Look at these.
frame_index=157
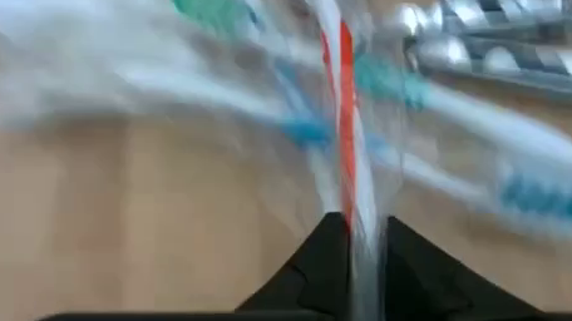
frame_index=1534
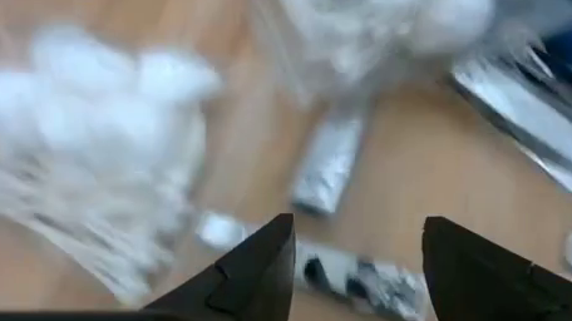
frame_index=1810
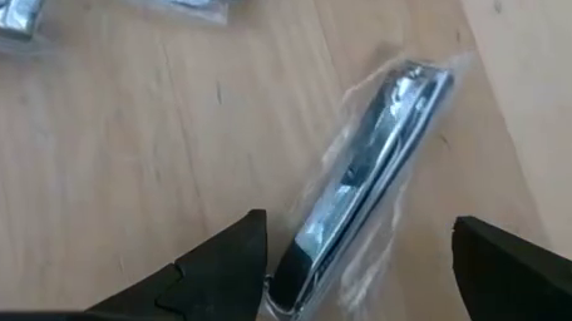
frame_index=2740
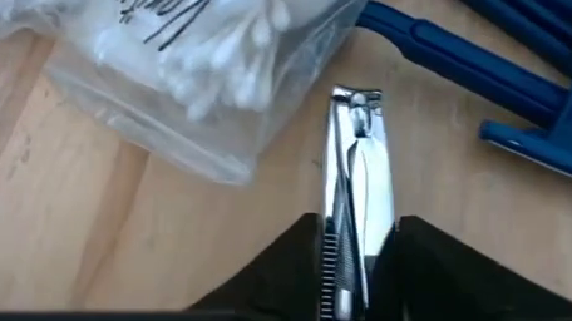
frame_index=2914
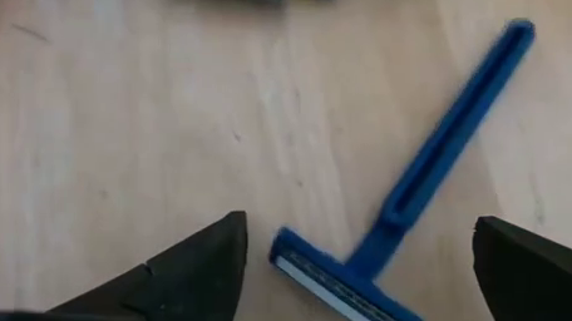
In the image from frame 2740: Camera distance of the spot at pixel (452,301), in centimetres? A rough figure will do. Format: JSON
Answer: {"value_cm": 7}
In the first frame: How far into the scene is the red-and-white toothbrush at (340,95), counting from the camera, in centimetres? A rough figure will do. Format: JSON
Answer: {"value_cm": 13}
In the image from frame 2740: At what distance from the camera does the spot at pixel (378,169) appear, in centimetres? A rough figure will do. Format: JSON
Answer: {"value_cm": 10}
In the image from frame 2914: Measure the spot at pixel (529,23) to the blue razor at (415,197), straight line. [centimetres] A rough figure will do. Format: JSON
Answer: {"value_cm": 8}
